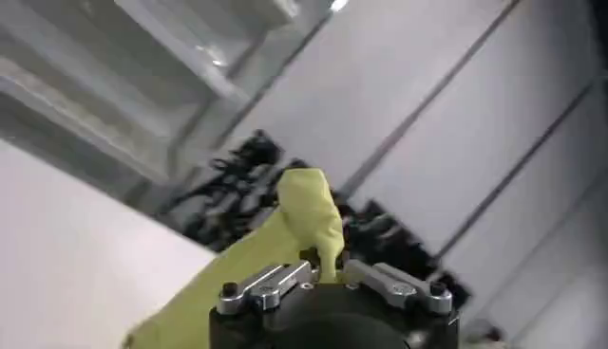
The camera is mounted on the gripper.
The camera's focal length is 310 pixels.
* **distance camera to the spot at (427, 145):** 2.29 m
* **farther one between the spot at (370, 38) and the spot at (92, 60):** The spot at (370, 38)
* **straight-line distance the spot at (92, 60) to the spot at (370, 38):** 1.39 m
